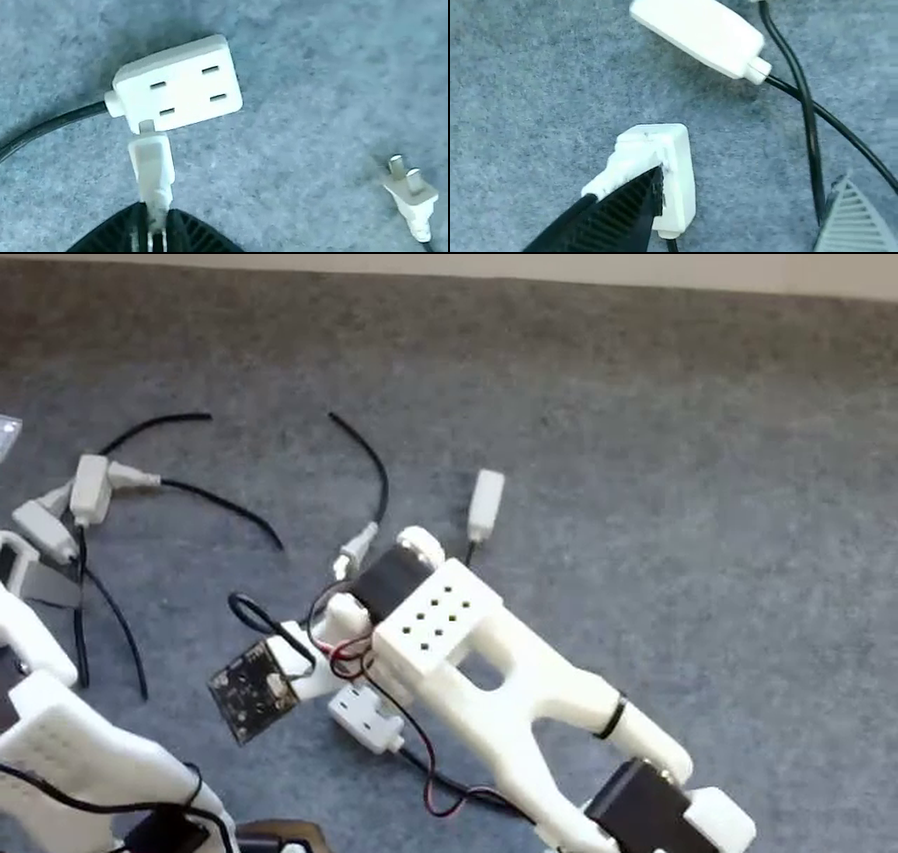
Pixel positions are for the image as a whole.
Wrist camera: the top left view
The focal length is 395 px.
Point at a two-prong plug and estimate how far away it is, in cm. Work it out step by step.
Position in the image: (151, 168)
Edges: (137, 180), (174, 171)
Size in the image = sqrt((174 - 137)^2 + (180 - 171)^2) = 38 px
Actual size: about 1.3 cm
Distance = focal length * actual size / size in the image = 395 * 1.3 / 38 = 13.5 cm
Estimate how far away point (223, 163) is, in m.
0.20
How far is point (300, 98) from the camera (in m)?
0.18
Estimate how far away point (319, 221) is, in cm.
21.7
